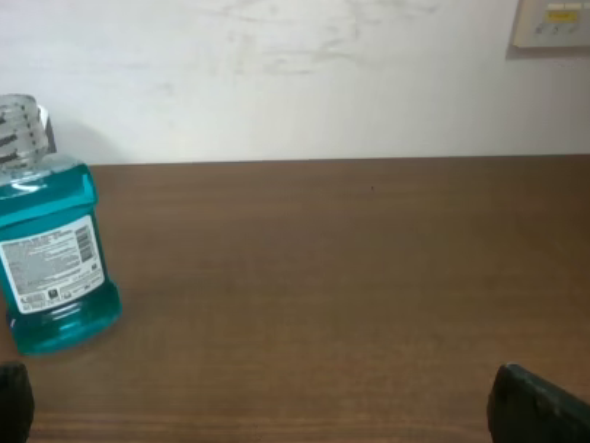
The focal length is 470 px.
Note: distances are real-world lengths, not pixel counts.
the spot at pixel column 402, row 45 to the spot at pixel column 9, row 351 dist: 20.4 inches
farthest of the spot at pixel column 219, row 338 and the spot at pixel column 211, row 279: The spot at pixel column 211, row 279
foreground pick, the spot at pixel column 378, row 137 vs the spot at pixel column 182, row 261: The spot at pixel column 182, row 261
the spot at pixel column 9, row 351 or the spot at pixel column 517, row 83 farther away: The spot at pixel column 517, row 83
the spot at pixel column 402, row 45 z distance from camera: 22.7 inches
